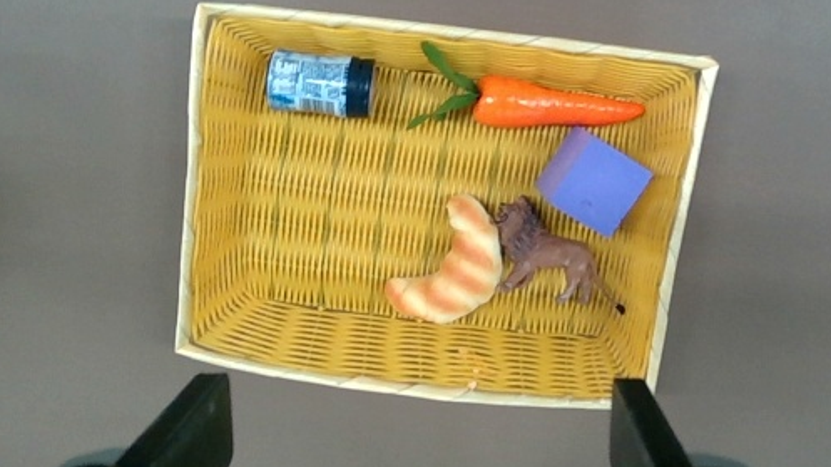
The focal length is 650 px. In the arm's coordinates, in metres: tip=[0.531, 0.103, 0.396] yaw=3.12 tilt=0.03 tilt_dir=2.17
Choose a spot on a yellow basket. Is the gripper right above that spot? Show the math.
Yellow basket: at (308, 208)
Going straight down, the gripper lands at: (445, 162)
Offset right in the picture ≈ -0.118 m
Offset up in the picture ≈ -0.039 m
Picture right, in the arm's axes = (cos(yaw), sin(yaw)) = (cos(3.12), sin(3.12)) = (-1.000, 0.022)
Picture up, in the arm's axes = (-sin(yaw), cos(yaw)) = (-0.022, -1.000)
Move = offset right * picture right + offset up * picture up = -0.118 * (-1.000, 0.022) + (-0.039) * (-0.022, -1.000) = (0.119, 0.036) m
Target = tip + move = (0.531, 0.103) + (0.119, 0.036) = (0.650, 0.139) m
Length of the move = sqrt(0.119^2 + 0.036^2) = 0.124 m
Lined up (within 0.02 m)? 0.124 >= 0.02, so no
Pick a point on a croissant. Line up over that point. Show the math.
Croissant: at (442, 297)
Going straight down, the gripper lands at: (445, 162)
Offset right in the picture ≈ -0.005 m
Offset up in the picture ≈ -0.108 m
Picture right, in the arm's axes = (cos(yaw), sin(yaw)) = (cos(3.12), sin(3.12)) = (-1.000, 0.022)
Picture up, in the arm's axes = (-sin(yaw), cos(yaw)) = (-0.022, -1.000)
Move = offset right * picture right + offset up * picture up = -0.005 * (-1.000, 0.022) + (-0.108) * (-0.022, -1.000) = (0.007, 0.108) m
Target = tip + move = (0.531, 0.103) + (0.007, 0.108) = (0.538, 0.211) m
Length of the move = sqrt(0.007^2 + 0.108^2) = 0.108 m
Lined up to begin with (within 0.02 m)? 0.108 >= 0.02, so no
